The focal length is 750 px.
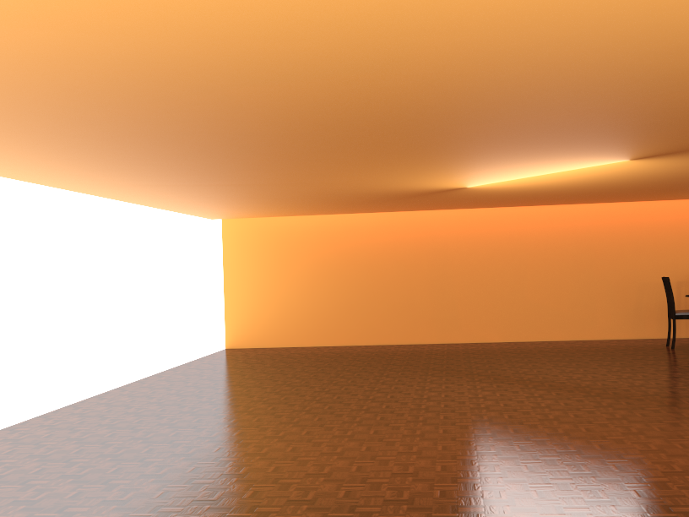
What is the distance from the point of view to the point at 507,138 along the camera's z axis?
428 centimetres

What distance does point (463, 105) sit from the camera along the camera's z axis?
3.36 m

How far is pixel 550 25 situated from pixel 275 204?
5.75 metres

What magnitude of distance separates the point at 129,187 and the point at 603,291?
6.13 metres

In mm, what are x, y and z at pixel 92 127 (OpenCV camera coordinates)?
(-1203, -628, 3623)

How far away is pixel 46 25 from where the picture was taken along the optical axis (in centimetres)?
217

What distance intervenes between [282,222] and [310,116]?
6587 millimetres

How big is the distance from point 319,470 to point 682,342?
21.5 ft

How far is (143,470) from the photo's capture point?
388cm

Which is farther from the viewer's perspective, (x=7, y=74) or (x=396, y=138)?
(x=396, y=138)

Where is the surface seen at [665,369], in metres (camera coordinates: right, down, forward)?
(2.90, 1.00, 6.67)

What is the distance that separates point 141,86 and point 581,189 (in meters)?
5.43

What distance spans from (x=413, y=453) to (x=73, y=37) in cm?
269

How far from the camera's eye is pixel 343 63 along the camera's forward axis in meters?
2.64

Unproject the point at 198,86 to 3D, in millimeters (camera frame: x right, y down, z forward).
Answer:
(-560, -661, 2904)

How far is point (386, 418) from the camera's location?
4958mm

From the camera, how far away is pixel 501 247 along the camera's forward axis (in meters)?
9.65

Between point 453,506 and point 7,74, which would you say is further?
point 453,506

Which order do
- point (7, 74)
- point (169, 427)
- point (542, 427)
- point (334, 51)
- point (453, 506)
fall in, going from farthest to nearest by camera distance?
point (169, 427)
point (542, 427)
point (453, 506)
point (7, 74)
point (334, 51)

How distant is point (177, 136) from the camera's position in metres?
3.92

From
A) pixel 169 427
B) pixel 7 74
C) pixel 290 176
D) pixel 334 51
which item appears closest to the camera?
pixel 334 51

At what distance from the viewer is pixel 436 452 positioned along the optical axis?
399cm

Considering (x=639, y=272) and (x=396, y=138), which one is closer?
(x=396, y=138)
